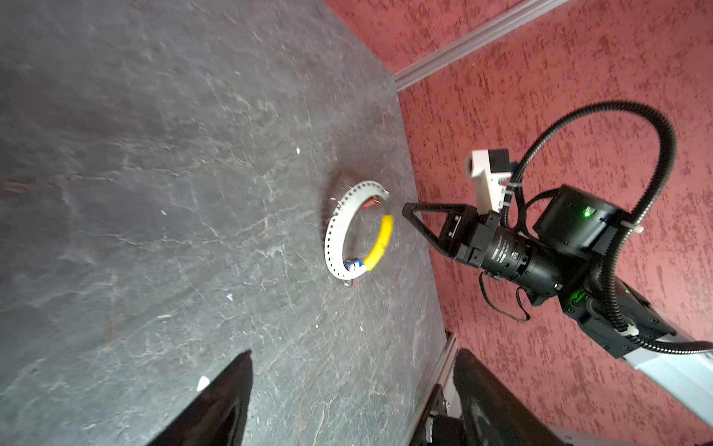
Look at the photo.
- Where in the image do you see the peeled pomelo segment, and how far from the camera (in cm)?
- This image doesn't seem to have a peeled pomelo segment in it.
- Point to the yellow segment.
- x=380, y=243
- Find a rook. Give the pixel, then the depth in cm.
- I don't see the rook anywhere in the frame.
